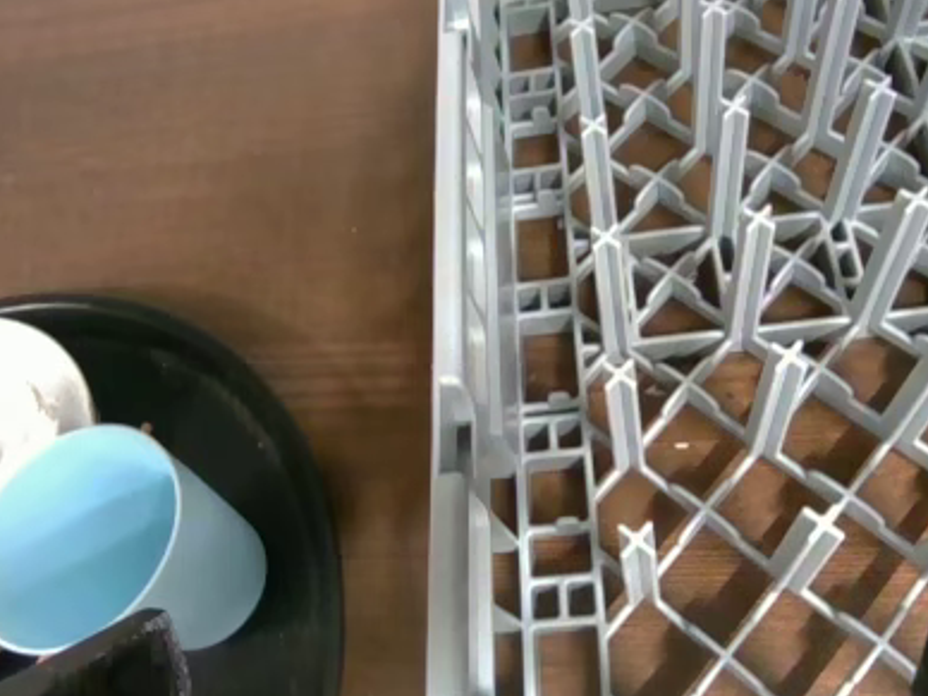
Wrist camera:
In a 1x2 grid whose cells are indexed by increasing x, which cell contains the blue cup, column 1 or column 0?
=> column 0
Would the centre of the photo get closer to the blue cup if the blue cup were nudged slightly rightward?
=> yes
